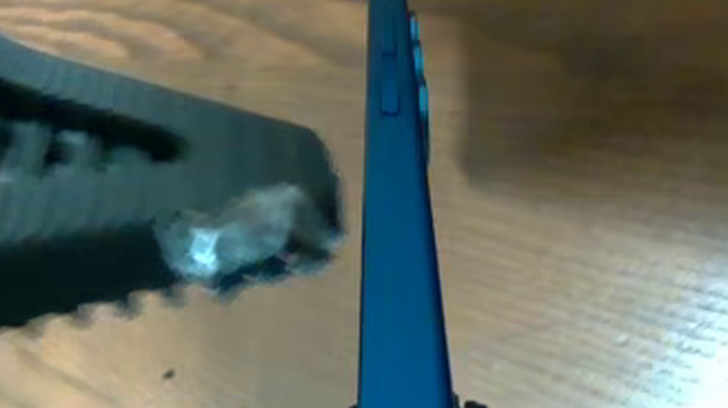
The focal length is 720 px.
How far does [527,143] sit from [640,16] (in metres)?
0.042

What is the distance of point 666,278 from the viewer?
0.164 meters

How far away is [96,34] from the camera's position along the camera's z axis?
349 millimetres

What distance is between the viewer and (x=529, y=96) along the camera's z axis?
0.607 ft

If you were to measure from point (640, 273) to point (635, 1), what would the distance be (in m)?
0.063

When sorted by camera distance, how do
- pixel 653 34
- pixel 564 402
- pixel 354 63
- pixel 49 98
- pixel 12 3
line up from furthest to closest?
1. pixel 12 3
2. pixel 354 63
3. pixel 564 402
4. pixel 653 34
5. pixel 49 98

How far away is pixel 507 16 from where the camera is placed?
0.613 ft

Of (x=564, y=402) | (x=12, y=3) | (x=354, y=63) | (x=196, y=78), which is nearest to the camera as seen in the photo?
(x=564, y=402)

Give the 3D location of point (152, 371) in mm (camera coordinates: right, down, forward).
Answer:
(-103, 81, 351)

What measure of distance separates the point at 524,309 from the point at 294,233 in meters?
0.141

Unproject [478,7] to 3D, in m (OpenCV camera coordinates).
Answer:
(0.031, -0.053, 0.193)

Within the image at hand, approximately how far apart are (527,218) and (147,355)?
231 mm

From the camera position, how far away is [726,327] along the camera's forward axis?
0.511ft

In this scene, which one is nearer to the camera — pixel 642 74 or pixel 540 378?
pixel 642 74

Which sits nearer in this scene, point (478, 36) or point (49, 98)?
point (49, 98)

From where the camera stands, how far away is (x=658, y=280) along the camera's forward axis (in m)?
0.166

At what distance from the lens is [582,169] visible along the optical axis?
0.579ft

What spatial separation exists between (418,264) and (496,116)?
0.116 m

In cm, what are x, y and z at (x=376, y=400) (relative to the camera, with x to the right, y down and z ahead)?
(0.1, 2.0, 7.2)

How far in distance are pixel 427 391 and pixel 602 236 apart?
116 mm

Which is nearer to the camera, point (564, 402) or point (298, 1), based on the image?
point (564, 402)

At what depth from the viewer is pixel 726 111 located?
5.94 inches

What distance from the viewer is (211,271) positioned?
63 millimetres
